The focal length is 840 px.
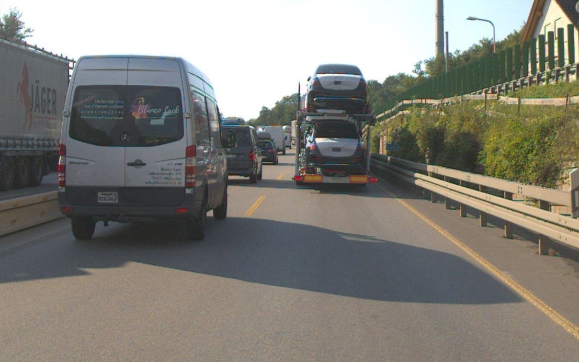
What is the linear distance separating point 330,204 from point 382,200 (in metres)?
2.32

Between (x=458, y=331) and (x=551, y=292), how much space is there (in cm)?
232

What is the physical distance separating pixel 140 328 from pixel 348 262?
4.37m

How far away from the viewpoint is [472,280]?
31.3ft

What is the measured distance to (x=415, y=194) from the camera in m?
24.7

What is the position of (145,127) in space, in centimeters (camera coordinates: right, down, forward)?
(-189, -68, 1126)

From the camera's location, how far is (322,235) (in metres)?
14.1

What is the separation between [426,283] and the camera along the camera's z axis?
9.34 metres

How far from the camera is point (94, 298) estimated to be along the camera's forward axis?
27.2 ft

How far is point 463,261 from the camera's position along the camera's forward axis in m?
11.0

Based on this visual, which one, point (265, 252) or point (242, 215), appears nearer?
point (265, 252)

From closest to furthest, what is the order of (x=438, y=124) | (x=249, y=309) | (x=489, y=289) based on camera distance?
(x=249, y=309), (x=489, y=289), (x=438, y=124)

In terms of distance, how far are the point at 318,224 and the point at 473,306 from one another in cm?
804

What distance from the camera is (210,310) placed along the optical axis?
306 inches

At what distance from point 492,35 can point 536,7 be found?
24.7 feet

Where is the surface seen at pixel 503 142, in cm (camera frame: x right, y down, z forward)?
(522, -89, 2026)

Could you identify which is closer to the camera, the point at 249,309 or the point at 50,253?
the point at 249,309

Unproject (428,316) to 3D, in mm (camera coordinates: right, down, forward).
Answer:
(1234, 1143, 7493)

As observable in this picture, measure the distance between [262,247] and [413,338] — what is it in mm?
5781

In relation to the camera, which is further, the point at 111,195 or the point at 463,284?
the point at 111,195

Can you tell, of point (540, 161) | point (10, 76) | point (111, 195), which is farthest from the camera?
point (10, 76)

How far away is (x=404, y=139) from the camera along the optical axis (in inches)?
1445

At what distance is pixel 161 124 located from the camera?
1128 centimetres
